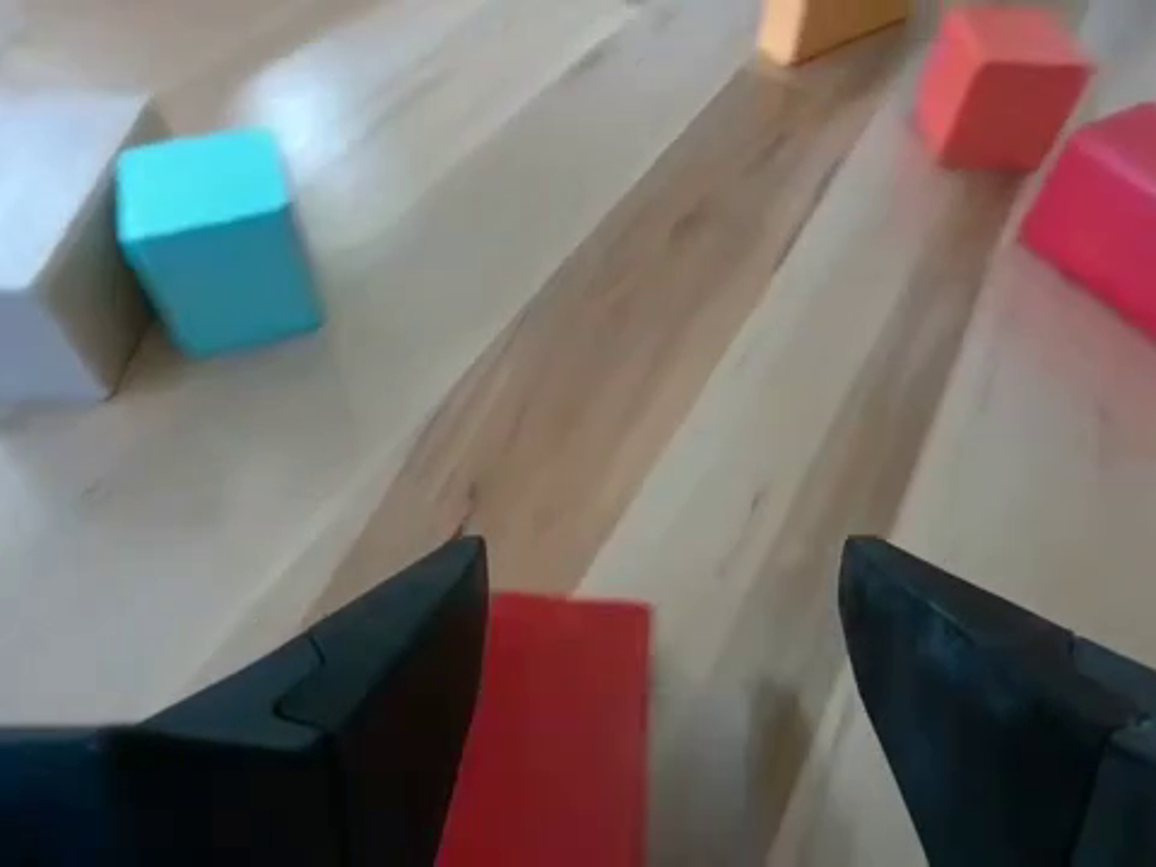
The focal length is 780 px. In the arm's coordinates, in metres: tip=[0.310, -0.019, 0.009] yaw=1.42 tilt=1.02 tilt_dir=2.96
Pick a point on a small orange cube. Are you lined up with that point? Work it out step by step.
Small orange cube: pixel (1007, 71)
Where the gripper would land if lowered vertically: (656, 648)
Offset right in the image: about 0.090 m
Offset up in the image: about 0.139 m
Image right, in the arm's axes = (cos(yaw), sin(yaw)) = (cos(1.42), sin(1.42)) = (0.150, 0.989)
Image up, in the arm's axes = (-sin(yaw), cos(yaw)) = (-0.989, 0.150)
Move = offset right * image right + offset up * image up = 0.090 * (0.150, 0.989) + 0.139 * (-0.989, 0.150) = (-0.124, 0.110) m
Target = tip + move = (0.310, -0.019) + (-0.124, 0.110) = (0.186, 0.091) m
Distance to move = sqrt((-0.124)^2 + 0.110^2) = 0.166 m
Lined up (within 0.02 m)? 0.166 >= 0.02, so no
